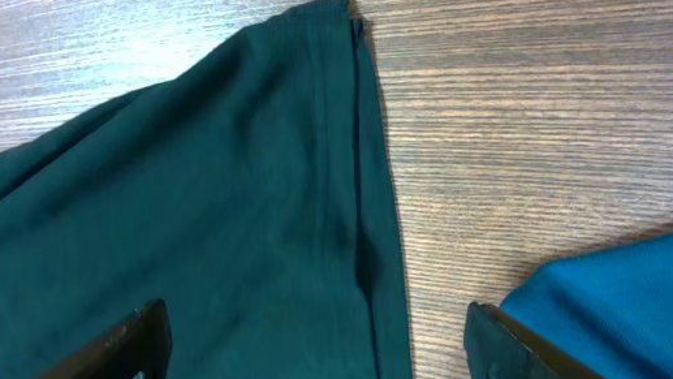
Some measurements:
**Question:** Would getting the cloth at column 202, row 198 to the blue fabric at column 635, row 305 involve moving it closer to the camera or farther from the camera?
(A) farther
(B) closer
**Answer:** (B)

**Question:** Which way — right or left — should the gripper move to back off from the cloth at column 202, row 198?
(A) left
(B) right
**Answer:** (B)

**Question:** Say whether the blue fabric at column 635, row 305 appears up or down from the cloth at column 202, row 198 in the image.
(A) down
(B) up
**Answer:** (A)

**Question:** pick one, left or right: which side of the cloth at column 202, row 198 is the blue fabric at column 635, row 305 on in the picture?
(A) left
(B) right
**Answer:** (B)

